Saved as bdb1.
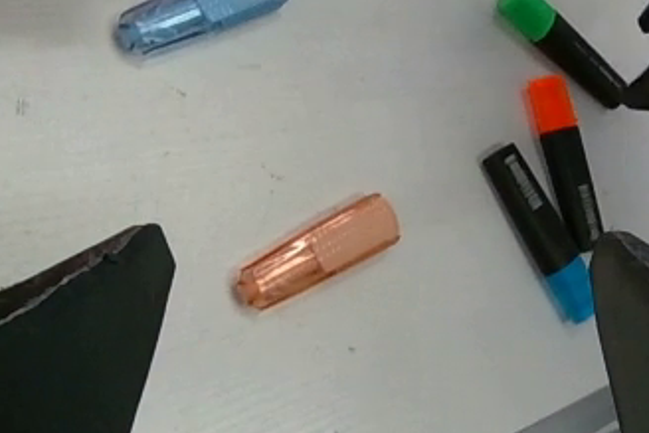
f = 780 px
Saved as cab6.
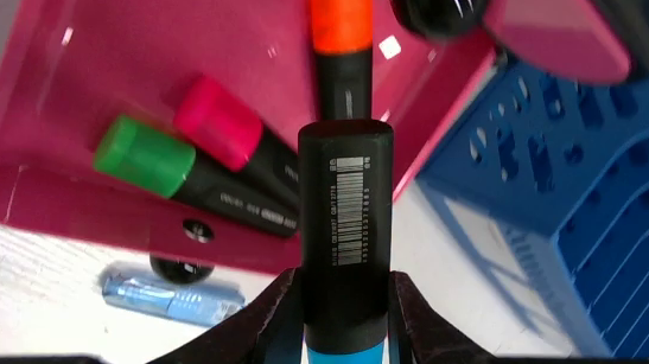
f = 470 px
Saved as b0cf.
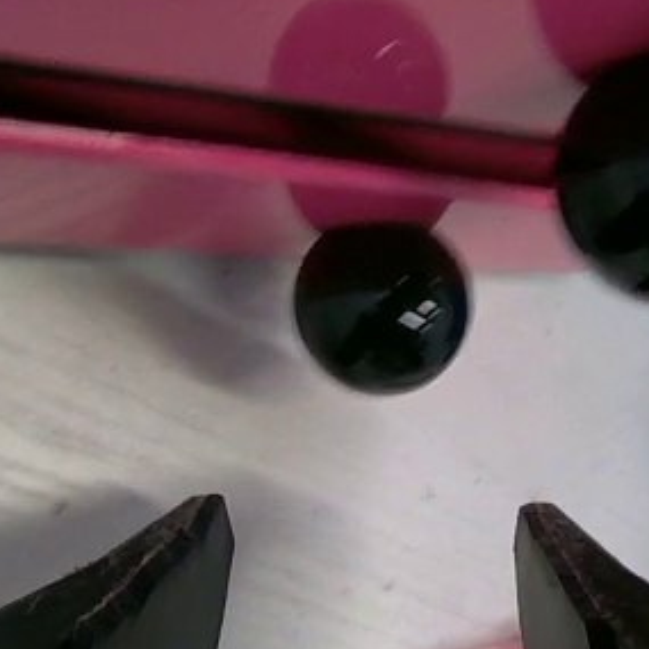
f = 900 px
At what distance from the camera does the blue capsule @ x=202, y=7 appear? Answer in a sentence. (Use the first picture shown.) The camera is 347 millimetres from the blue capsule @ x=202, y=7.
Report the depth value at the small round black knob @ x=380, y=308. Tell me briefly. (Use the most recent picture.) About 139 millimetres.
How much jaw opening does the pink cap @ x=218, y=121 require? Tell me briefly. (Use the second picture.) Somewhere near 36 millimetres.
